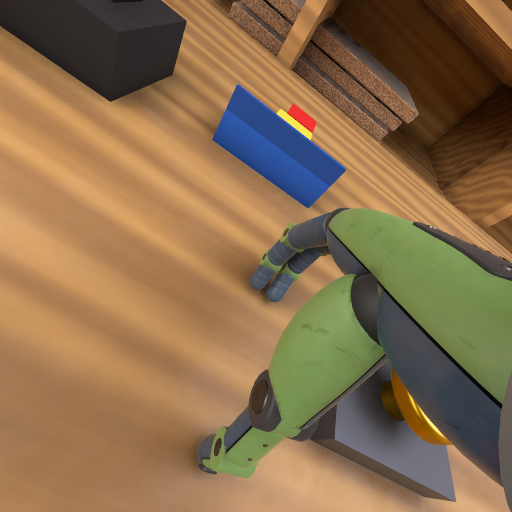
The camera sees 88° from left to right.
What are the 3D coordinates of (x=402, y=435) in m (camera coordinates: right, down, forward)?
(0.105, 0.129, 0.189)

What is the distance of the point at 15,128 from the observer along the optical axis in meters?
0.188

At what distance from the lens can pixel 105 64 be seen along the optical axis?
0.748 feet

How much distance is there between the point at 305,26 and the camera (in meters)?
0.537

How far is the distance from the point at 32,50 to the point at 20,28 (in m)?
0.016

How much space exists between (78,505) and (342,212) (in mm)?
171

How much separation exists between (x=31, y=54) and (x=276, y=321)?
316mm

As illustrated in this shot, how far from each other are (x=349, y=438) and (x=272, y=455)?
50 millimetres

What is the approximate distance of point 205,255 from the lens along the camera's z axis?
0.702ft

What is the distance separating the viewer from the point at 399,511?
0.184 metres

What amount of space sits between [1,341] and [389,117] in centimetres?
88.4

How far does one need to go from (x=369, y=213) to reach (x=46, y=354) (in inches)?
6.60

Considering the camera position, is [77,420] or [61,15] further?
[61,15]

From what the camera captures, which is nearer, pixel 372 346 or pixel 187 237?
pixel 372 346

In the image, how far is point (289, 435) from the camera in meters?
0.098

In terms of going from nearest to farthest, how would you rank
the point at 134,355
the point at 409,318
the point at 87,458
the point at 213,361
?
the point at 409,318
the point at 87,458
the point at 134,355
the point at 213,361

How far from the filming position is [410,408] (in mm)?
166

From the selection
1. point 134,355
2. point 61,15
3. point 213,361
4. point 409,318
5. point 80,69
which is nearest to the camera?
point 409,318

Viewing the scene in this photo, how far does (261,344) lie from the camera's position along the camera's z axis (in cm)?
19.7

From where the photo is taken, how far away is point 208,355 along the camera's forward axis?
0.174 meters

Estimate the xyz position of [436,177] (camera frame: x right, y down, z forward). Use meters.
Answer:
(0.658, -0.286, 0.958)

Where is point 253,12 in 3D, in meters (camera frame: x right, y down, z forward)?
(-0.006, -0.609, 0.657)

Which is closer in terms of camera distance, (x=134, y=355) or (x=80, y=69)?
(x=134, y=355)
